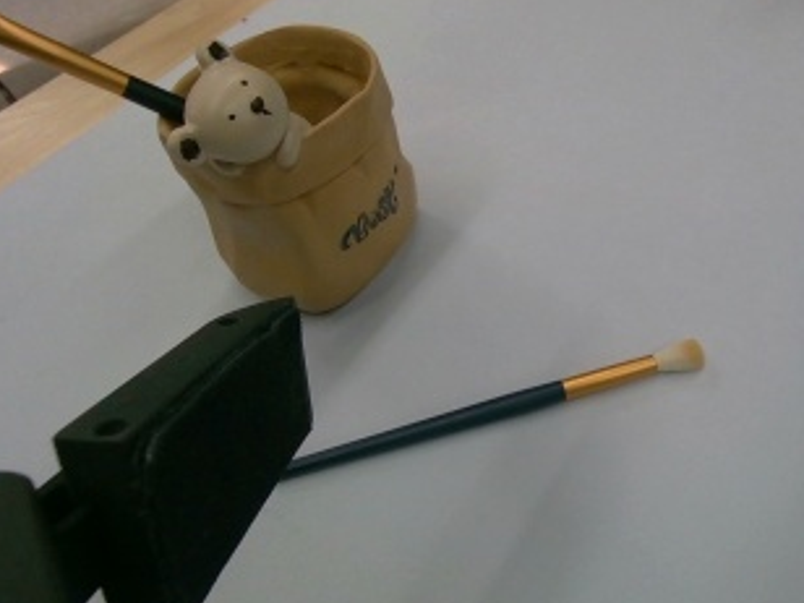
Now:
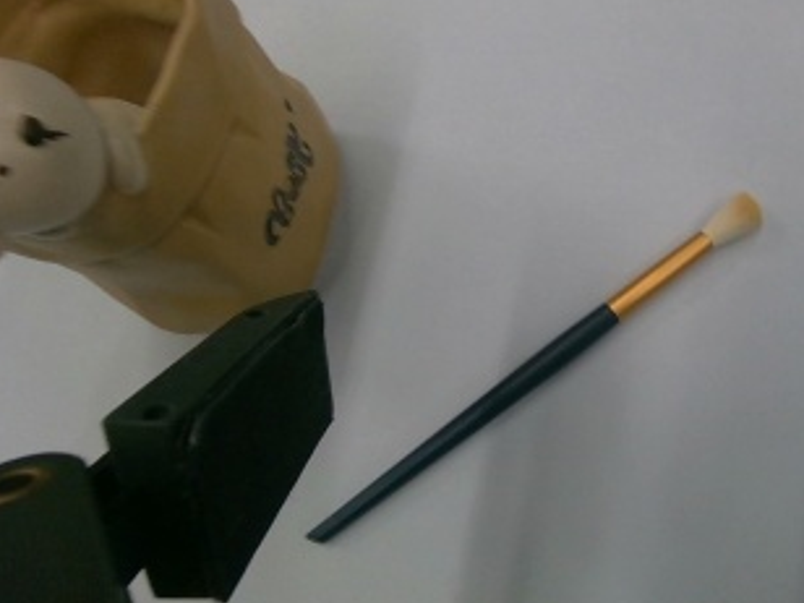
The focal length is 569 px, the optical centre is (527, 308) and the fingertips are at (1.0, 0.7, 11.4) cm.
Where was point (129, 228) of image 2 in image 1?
[268, 187]
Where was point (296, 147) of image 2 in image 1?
[389, 196]
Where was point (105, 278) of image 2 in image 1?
[227, 218]
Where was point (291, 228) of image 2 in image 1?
[359, 245]
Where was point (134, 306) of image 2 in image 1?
[228, 252]
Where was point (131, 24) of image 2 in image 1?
[325, 95]
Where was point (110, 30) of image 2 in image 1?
[312, 95]
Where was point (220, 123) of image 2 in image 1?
[350, 155]
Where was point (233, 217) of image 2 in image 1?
[329, 216]
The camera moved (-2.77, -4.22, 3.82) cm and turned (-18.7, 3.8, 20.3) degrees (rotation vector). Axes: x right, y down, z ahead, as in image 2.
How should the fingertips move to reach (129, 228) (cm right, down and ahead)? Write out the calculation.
Same point in image 1: (268, 187)
Lens distortion: small
Corrected for the turn = (268, 187) rotated by (18.7, -3.8, -20.3) degrees = (125, 92)
Disparity in y = 92 − 228 = -136 px
Pixels from centre = 92 − 308 = -216 px
Depth = (focal length × move down − pixels from centre × move ahead) ÷ disparity = (569 × (-4.22) − (-216) × 3.82) ÷ (-136) = (-2401.18 − (-825.12)) ÷ (-136) = -1576.06 ÷ (-136) = 11.6 cm
Right of the camera = (x − centre x) × depth ÷ focal length = (129 − 527) × 11.6 ÷ 569 = -8.1 cm
Down from the camera = (y − centre y) × depth ÷ focal length = (228 − 308) × 11.6 ÷ 569 = -1.6 cm
Offset = (right, down, depth) − fingertips = (-8.1, -1.6, 11.6) − (1.0, 0.7, 11.4) = (-9.1, -2.3, 0.2) cm
Between the fingers? no
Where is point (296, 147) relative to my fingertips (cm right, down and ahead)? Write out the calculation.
Same point in image 1: (389, 196)
Lens distortion: small
Corrected for the turn = (389, 196) rotated by (18.7, -3.8, -20.3) degrees = (260, 55)
Disparity in y = 55 − 147 = -92 px
Pixels from centre = 55 − 308 = -253 px
Depth = (focal length × move down − pixels from centre × move ahead) ÷ disparity = (569 × (-4.22) − (-253) × 3.82) ÷ (-92) = (-2401.18 − (-966.46)) ÷ (-92) = -1434.72 ÷ (-92) = 15.6 cm
Right of the camera = (x − centre x) × depth ÷ focal length = (296 − 527) × 15.6 ÷ 569 = -6.3 cm
Down from the camera = (y − centre y) × depth ÷ focal length = (147 − 308) × 15.6 ÷ 569 = -4.4 cm
Offset = (right, down, depth) − fingertips = (-6.3, -4.4, 15.6) − (1.0, 0.7, 11.4) = (-7.3, -5.1, 4.2) cm
Between the fingers? no
